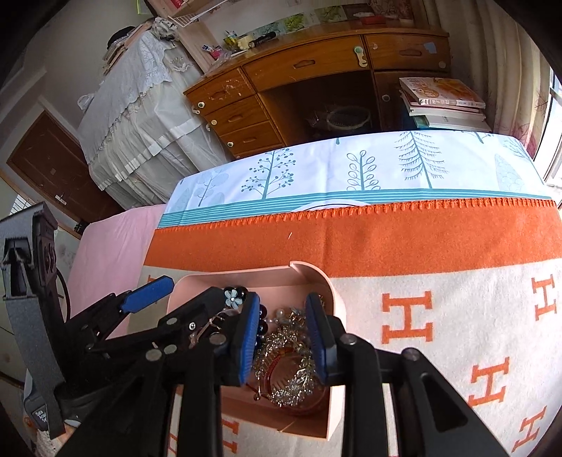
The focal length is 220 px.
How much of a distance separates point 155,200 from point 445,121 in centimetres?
180.5

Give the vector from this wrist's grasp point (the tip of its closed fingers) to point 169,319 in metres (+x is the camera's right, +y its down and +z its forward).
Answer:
(-0.066, 0.008, -0.023)

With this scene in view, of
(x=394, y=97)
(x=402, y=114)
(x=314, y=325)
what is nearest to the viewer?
(x=314, y=325)

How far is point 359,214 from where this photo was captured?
0.210 meters

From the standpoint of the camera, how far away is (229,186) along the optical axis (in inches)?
12.89

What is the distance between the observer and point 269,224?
25.3cm

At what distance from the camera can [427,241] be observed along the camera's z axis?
0.551 ft

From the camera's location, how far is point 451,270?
0.147 meters

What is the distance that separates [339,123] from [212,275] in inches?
41.26

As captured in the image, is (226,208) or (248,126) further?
(248,126)

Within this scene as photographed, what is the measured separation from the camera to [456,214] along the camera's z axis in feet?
0.535

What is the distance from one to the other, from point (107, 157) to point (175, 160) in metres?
0.730

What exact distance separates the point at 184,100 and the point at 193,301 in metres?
1.208

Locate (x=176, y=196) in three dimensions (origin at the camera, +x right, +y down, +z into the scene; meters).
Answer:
(-0.214, -0.093, 0.392)

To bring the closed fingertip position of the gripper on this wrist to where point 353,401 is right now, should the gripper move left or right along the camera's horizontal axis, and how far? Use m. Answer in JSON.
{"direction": "right", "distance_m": 0.020}

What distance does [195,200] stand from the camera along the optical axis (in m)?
0.351

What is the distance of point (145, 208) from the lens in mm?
716

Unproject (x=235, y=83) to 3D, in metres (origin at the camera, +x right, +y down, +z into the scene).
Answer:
(-0.198, -0.683, 0.729)

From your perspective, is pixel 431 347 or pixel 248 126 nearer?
pixel 431 347

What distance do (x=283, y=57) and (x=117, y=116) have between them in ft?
3.647

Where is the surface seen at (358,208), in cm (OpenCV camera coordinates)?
(8.0, -3.5, 21.2)

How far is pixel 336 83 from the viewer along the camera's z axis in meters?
0.884

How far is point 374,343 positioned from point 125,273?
76.3cm

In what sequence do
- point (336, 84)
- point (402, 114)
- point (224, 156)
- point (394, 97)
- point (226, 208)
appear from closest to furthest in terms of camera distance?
point (226, 208) → point (402, 114) → point (394, 97) → point (336, 84) → point (224, 156)

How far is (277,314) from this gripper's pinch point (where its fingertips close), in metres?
0.071

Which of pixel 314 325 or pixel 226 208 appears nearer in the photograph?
pixel 314 325

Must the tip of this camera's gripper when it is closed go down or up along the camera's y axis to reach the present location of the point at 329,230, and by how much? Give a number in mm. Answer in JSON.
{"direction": "up", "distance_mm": 48}
